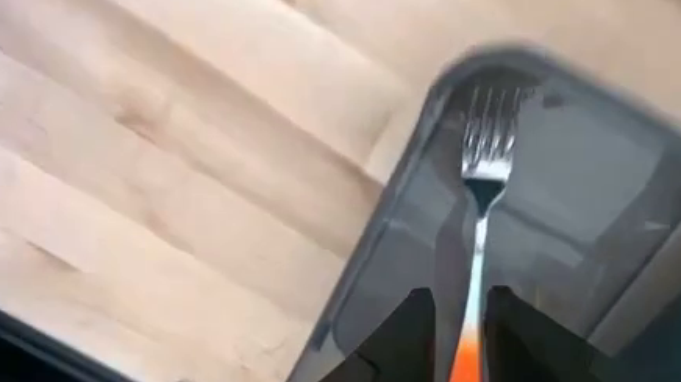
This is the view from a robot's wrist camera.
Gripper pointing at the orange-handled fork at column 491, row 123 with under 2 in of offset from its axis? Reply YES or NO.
YES
